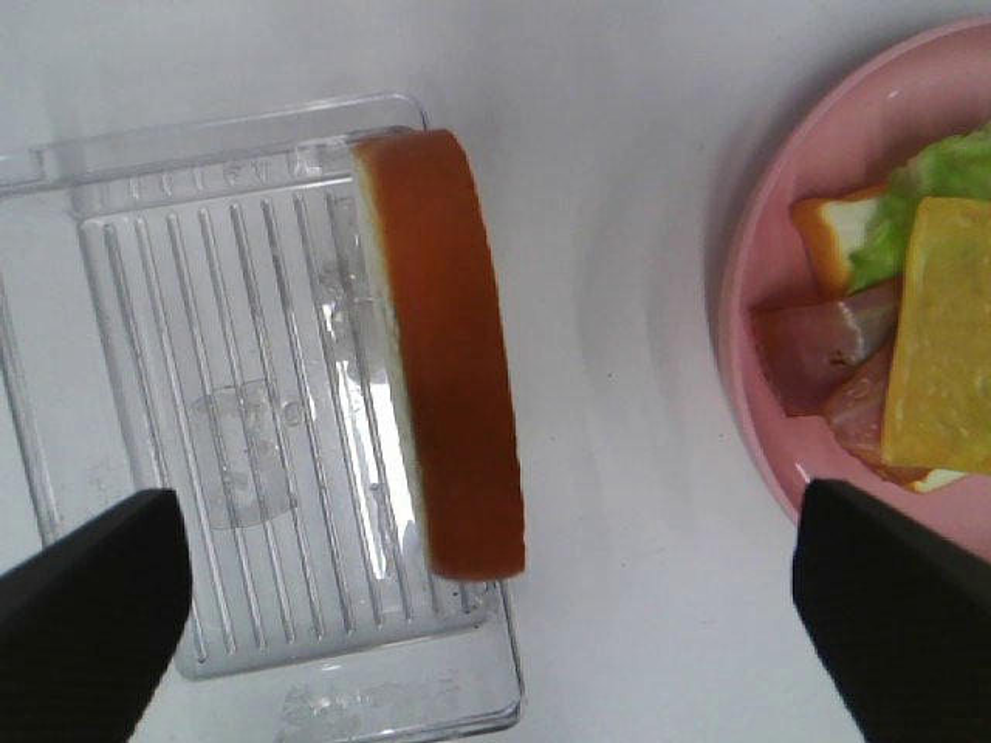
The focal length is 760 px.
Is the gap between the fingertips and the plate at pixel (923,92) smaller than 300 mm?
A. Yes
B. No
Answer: A. Yes
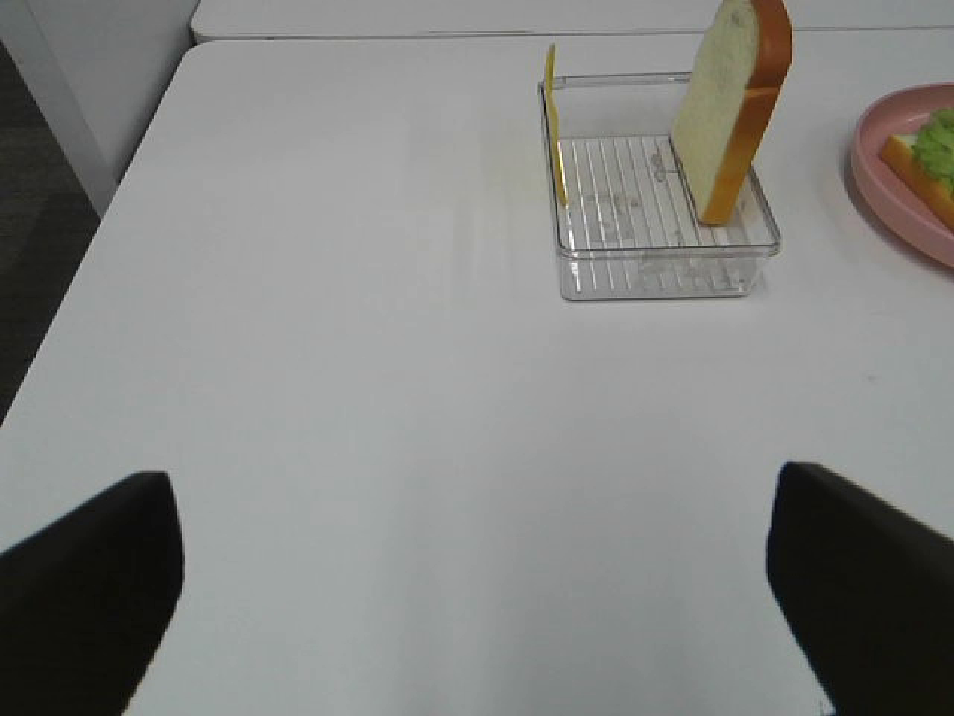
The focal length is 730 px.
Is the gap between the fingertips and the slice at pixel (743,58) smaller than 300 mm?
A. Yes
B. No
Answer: B. No
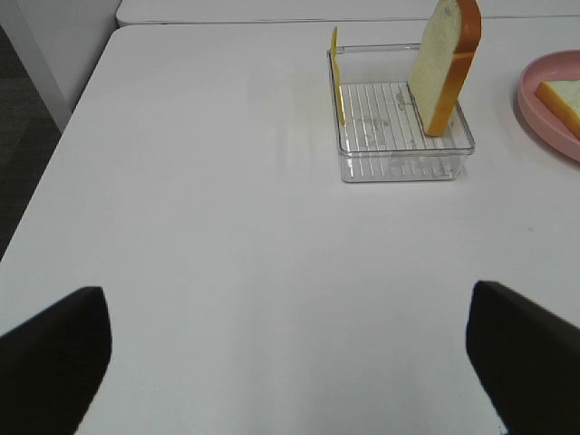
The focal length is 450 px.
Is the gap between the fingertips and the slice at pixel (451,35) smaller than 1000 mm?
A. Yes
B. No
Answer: A. Yes
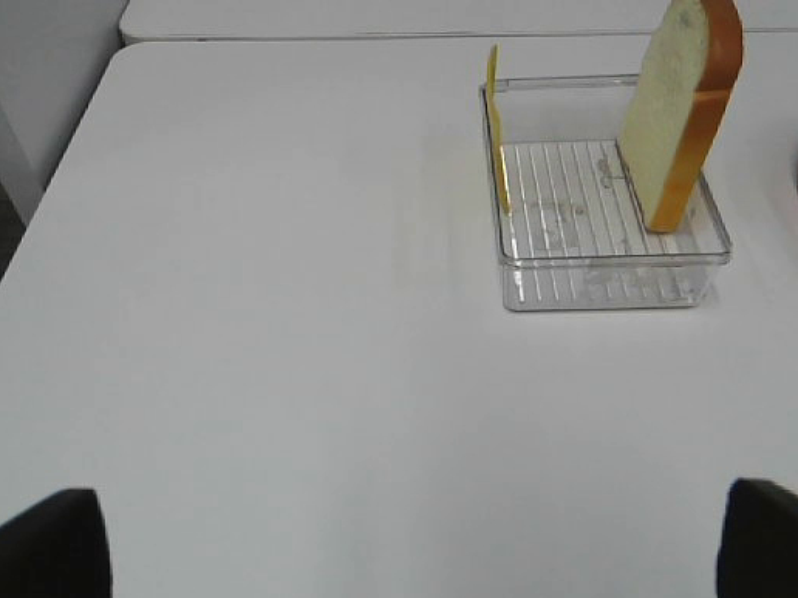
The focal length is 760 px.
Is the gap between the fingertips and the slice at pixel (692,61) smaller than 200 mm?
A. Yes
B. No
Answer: B. No
